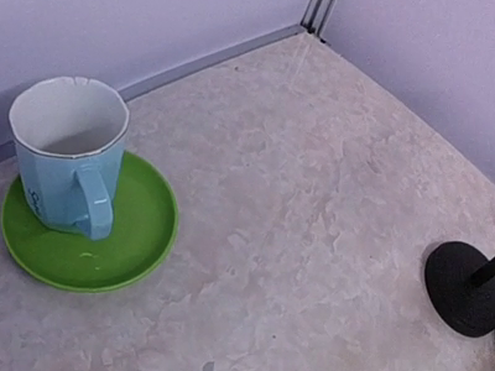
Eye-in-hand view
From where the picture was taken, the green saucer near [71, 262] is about 34 cm away.
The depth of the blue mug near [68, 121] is 33 cm.
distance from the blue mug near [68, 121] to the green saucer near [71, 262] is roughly 11 cm
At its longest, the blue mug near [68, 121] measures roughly 12 cm.
